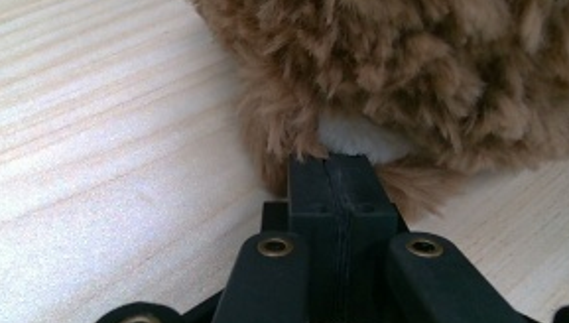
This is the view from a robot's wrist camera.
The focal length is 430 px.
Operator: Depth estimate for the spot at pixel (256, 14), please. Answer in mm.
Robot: 91 millimeters
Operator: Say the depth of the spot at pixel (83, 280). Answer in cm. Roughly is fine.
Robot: 11 centimeters
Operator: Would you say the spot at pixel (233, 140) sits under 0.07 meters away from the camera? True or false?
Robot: false
